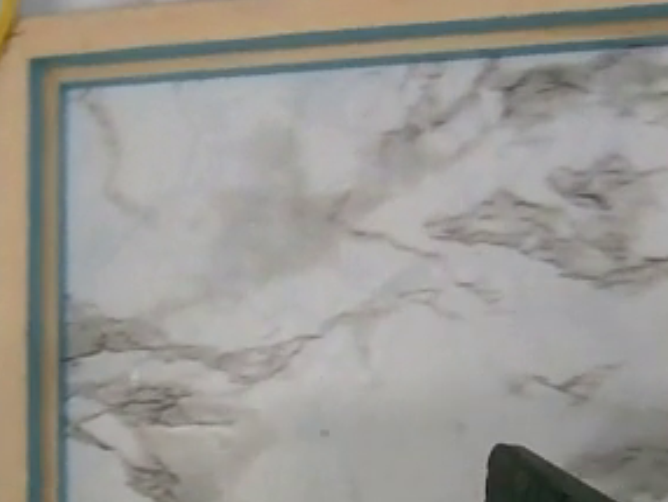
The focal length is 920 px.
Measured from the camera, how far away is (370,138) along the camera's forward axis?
0.316 metres

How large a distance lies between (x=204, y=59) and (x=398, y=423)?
5.53 inches

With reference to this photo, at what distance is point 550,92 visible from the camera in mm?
311

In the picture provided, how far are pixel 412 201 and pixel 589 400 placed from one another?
0.086 meters

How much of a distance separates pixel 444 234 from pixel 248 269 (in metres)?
0.067

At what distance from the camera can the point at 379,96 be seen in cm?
31.7

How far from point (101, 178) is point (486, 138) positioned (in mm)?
134

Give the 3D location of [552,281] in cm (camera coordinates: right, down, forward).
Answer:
(7.0, 1.0, 30.3)

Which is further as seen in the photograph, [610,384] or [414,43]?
[414,43]

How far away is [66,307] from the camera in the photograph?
1.049 feet

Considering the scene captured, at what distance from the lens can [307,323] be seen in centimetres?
31.0

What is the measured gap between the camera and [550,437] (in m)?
0.296

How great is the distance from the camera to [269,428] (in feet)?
1.005

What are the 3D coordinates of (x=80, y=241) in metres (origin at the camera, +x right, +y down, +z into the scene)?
(-0.091, -0.003, 0.323)

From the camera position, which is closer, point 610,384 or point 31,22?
point 610,384

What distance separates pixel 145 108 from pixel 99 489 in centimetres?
13.5

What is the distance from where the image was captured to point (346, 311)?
309 mm

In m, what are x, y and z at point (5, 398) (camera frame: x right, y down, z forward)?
(-0.117, 0.052, 0.314)

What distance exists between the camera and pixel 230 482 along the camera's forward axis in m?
0.305
